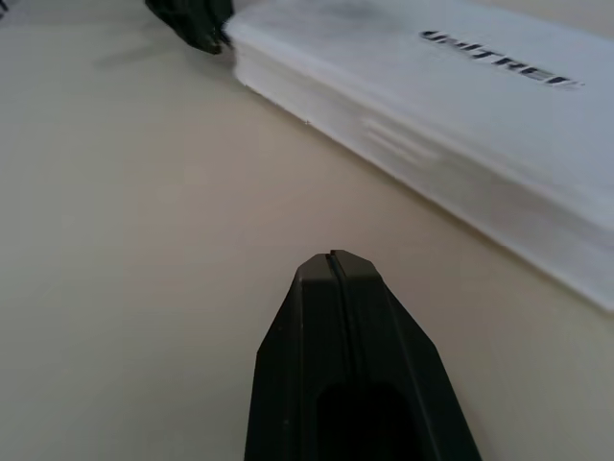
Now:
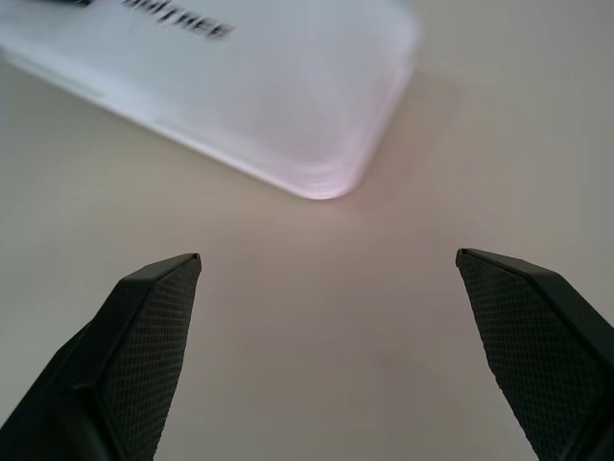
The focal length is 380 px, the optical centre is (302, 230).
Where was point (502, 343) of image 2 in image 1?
on the gripper
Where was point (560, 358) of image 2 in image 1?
on the gripper
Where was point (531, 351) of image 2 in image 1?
on the gripper
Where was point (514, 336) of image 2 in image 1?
on the gripper
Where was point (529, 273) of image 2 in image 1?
on the gripper
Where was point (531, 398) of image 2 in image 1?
on the gripper
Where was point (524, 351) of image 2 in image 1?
on the gripper
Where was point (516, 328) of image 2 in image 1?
on the gripper
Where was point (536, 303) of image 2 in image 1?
on the gripper
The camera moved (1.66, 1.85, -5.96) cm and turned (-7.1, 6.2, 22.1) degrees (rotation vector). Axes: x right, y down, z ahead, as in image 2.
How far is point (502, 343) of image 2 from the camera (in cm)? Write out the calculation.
Match in image 1: it moves with the camera, so can't triangulate
Depth by eye ≈ 8.1 cm
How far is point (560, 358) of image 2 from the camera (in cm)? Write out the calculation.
Match in image 1: it moves with the camera, so can't triangulate
Depth by eye ≈ 6.4 cm
